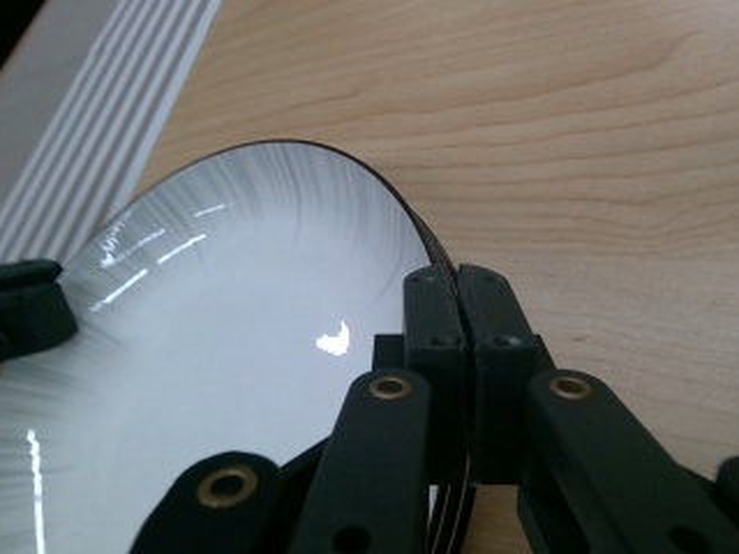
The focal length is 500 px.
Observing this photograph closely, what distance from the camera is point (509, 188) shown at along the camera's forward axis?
0.173 metres

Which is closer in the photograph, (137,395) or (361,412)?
(361,412)

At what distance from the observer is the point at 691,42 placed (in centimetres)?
15.9

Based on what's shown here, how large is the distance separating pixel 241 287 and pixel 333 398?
6.0cm

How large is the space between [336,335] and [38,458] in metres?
0.130

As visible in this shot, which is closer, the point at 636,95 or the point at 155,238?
the point at 636,95

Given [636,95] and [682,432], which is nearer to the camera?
[682,432]

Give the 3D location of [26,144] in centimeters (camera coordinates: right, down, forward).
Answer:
(-26.7, -10.4, 41.3)

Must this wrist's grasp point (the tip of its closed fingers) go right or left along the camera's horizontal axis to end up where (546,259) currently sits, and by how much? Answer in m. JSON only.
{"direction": "right", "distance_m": 0.038}

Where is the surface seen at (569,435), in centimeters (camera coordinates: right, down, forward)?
(2.5, 2.0, 6.1)

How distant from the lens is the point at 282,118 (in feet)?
0.841

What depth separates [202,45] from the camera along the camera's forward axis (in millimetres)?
337

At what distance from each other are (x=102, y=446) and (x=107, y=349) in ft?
0.121

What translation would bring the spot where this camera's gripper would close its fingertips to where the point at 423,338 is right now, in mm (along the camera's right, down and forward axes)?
(-10, 3, -34)

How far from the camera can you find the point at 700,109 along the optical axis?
148 millimetres

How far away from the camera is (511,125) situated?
183mm

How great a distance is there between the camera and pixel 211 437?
0.589 feet

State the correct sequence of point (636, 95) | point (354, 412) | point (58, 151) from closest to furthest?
point (354, 412), point (636, 95), point (58, 151)

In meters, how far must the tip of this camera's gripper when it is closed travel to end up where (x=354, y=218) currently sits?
0.060

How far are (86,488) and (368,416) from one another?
0.180 m

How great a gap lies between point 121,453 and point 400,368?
0.534 ft

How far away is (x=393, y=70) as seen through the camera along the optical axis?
0.229 m

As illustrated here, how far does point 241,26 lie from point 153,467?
0.862 feet

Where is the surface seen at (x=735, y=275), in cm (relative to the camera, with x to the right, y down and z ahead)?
(9.8, 0.0, 12.6)

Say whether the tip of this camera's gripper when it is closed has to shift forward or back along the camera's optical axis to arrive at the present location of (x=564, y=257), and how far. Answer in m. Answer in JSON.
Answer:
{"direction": "forward", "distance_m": 0.041}

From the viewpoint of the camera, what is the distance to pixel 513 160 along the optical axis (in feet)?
0.579

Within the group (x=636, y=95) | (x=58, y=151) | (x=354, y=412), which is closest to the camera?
(x=354, y=412)
